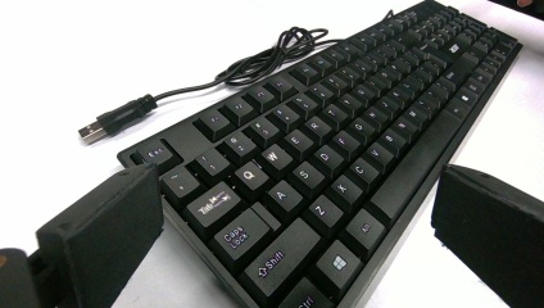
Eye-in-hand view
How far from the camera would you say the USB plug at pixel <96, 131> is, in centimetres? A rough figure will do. approximately 16 cm
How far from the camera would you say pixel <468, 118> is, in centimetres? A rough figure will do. approximately 22 cm
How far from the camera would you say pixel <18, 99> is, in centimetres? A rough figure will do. approximately 17 cm
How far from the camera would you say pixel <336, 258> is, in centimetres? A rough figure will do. approximately 12 cm
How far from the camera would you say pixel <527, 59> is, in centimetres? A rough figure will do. approximately 33 cm
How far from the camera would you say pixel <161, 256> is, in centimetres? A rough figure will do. approximately 13 cm
